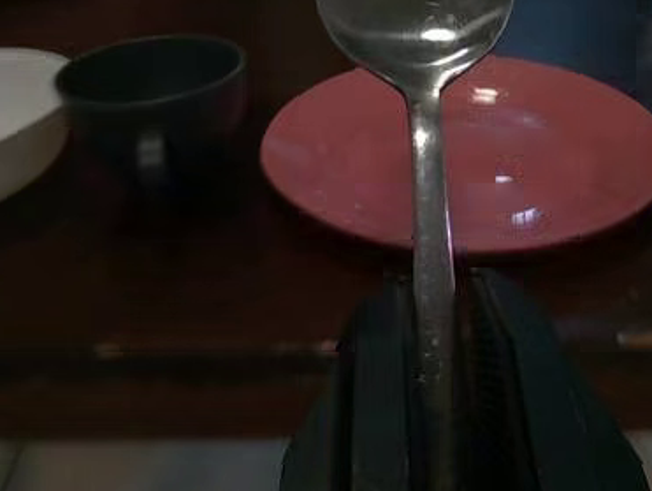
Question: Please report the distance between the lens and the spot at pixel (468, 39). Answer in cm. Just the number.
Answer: 14

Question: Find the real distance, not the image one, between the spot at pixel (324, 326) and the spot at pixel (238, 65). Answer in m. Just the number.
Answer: 0.15

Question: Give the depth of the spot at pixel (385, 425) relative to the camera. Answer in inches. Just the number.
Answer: 3

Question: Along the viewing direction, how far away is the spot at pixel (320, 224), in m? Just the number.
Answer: 0.32

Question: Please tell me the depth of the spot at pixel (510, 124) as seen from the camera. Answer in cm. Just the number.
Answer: 38

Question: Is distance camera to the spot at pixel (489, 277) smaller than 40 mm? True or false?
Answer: False.

